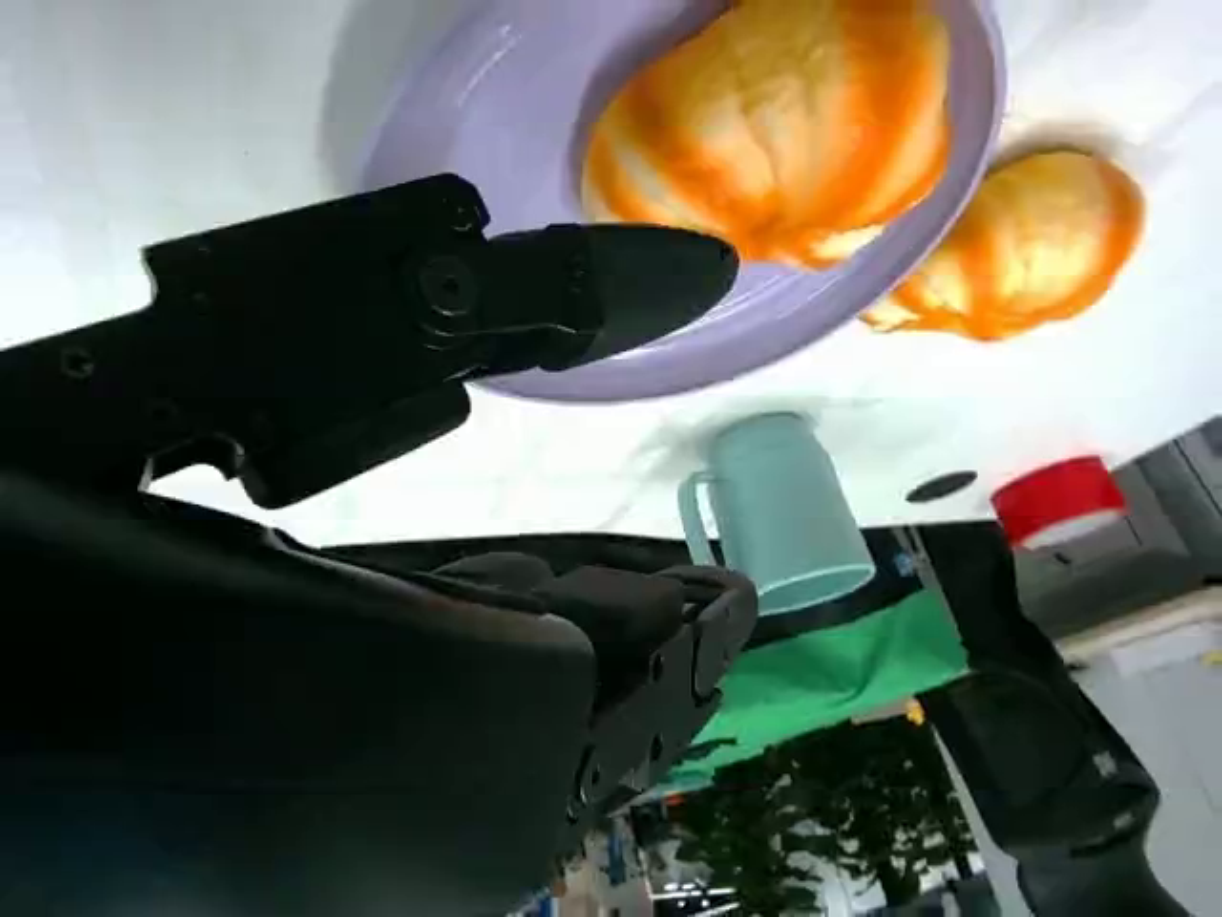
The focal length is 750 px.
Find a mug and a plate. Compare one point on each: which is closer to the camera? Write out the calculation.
Mug: pixel (787, 526), depth ≈ 38.8 cm
Plate: pixel (503, 100), depth ≈ 19.8 cm
Depths: 19.8 < 38.8
Closer to the camera: plate
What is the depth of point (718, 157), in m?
0.195
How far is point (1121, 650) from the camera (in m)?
1.559
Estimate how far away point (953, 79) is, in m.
0.198
